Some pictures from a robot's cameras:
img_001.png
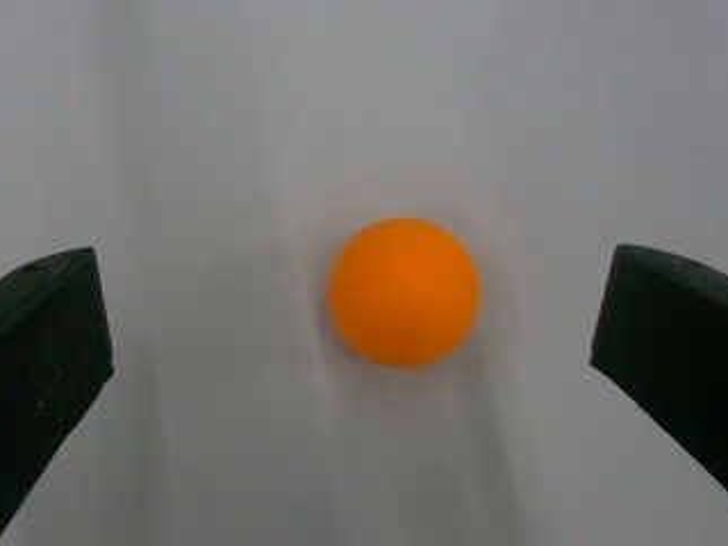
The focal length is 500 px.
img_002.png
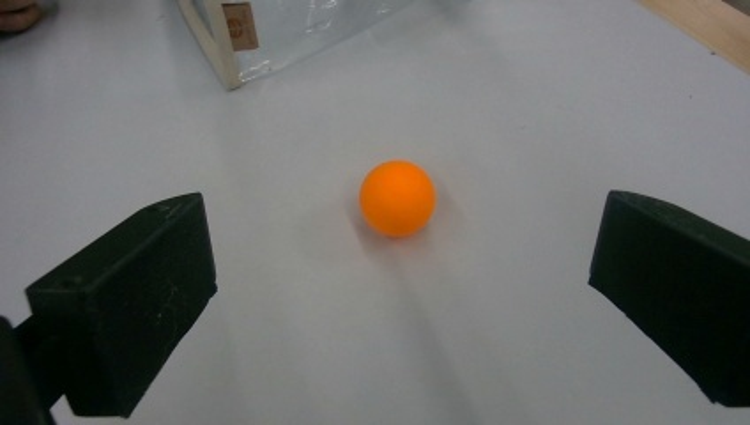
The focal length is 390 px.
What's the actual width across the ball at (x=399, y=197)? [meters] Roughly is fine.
0.04

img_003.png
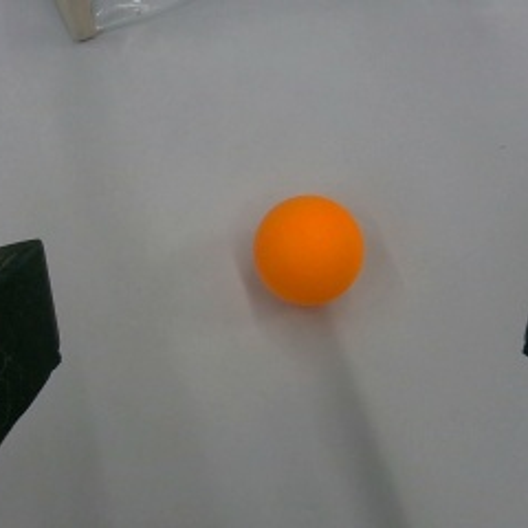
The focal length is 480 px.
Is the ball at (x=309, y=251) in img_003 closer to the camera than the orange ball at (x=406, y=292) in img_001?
No.

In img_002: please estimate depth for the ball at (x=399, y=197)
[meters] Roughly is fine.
0.19

